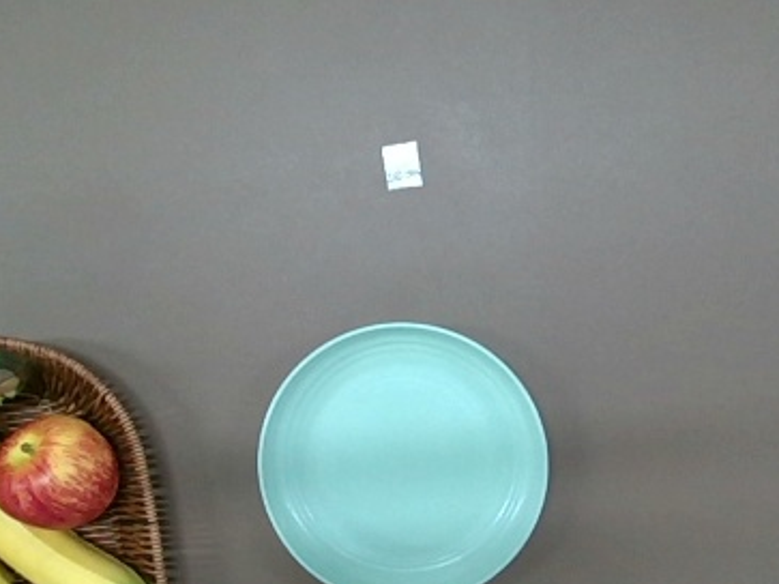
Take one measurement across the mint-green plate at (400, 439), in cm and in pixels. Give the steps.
Physical size ~ 19.6 cm
Edge pixels: (258, 463), (546, 463)
Apparent size = 546 - 258 = 288 px
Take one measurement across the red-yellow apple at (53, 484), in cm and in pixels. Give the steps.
Physical size ~ 7.2 cm
Edge pixels: (53, 415), (53, 527)
Apparent size = 527 - 415 = 112 px
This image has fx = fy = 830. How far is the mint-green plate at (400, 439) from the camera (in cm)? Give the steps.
Depth = focal length * physical size / apparent size = 830 * 19.6 / 288 = 56.5 cm
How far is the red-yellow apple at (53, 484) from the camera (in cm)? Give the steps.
Depth = focal length * physical size / apparent size = 830 * 7.2 / 112 = 53.4 cm
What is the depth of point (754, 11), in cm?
54.6
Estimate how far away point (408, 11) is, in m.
0.550
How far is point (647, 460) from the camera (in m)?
0.589
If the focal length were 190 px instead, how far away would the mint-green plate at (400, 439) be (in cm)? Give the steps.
Depth = focal length * physical size / apparent size = 190 * 19.6 / 288 = 12.9 cm
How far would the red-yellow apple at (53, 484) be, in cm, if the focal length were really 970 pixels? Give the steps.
Depth = focal length * physical size / apparent size = 970 * 7.2 / 112 = 62.4 cm
